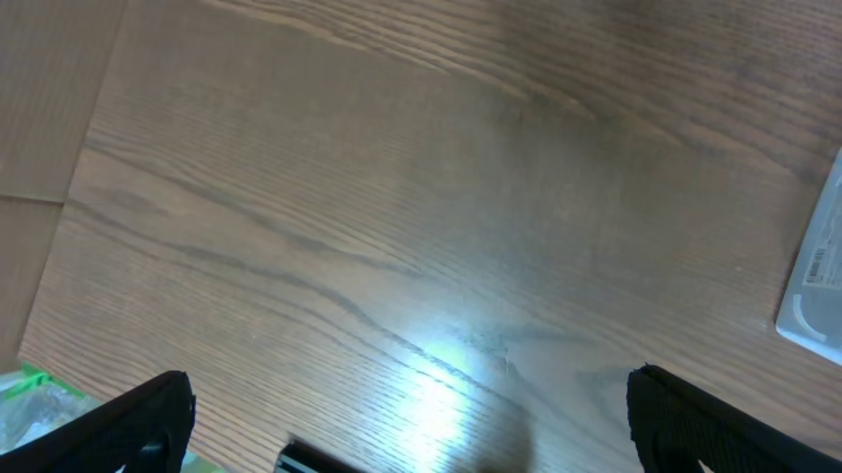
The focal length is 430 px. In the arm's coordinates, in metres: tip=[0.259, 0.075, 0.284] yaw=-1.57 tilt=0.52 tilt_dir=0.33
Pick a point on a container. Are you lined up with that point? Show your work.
Container: at (820, 284)
Going straight down, the gripper lands at: (482, 286)
Error right in the image ≈ 0.267 m
Error up in the image ≈ 0.009 m
Image right, in the arm's axes = (cos(yaw), sin(yaw)) = (cos(-1.57), sin(-1.57)) = (0.001, -1.000)
Image up, in the arm's axes = (-sin(yaw), cos(yaw)) = (1.000, 0.001)
Move = error right × image right + error up × image up = 0.267 × (0.001, -1.000) + 0.009 × (1.000, 0.001) = (0.009, -0.267) m
New position = tip + move = (0.259, 0.075) + (0.009, -0.267) = (0.268, -0.192) m
Distance to move = √(0.009² + (-0.267)²) = 0.267 m
Lined up (within 0.02 m)? 0.267 ≥ 0.02, so no
